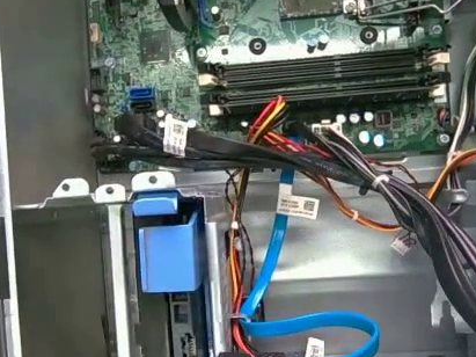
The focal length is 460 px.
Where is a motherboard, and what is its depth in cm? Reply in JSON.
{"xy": [224, 13], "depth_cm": 31.9}
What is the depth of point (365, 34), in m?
0.31
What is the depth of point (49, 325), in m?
0.24
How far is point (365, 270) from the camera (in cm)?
32.5
